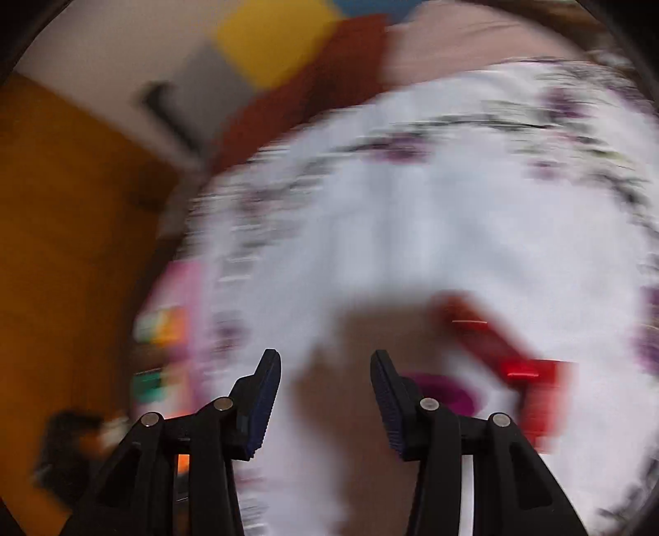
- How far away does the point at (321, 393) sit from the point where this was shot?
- The point at (321, 393) sits about 17.7 cm away.
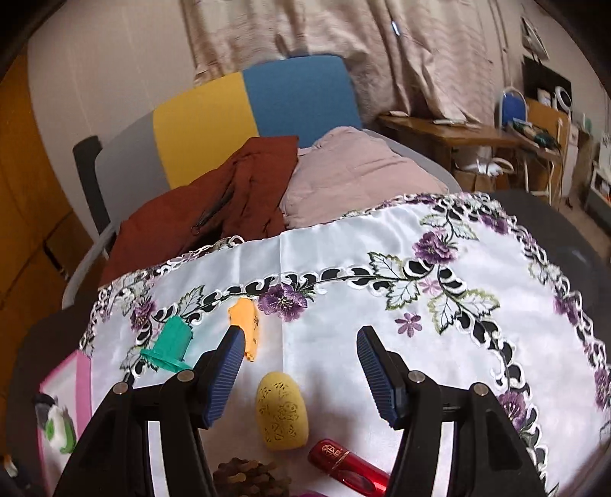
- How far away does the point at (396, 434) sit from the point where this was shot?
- The point at (396, 434) sits about 14.1 cm away.
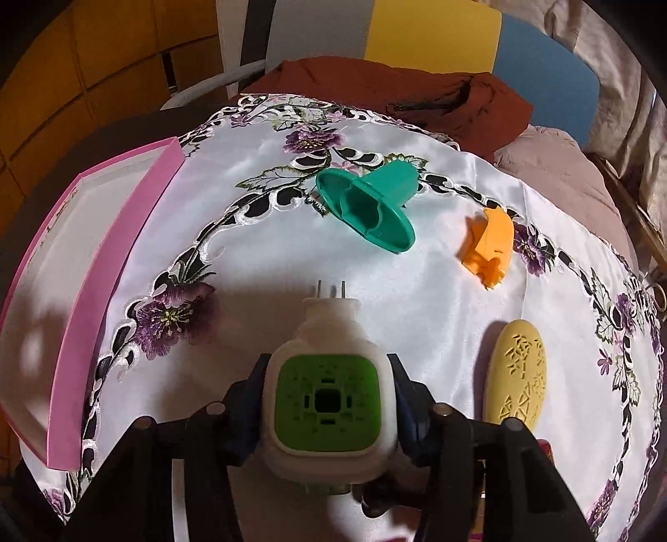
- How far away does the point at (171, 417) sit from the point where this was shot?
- The point at (171, 417) sits about 10.1 cm away.
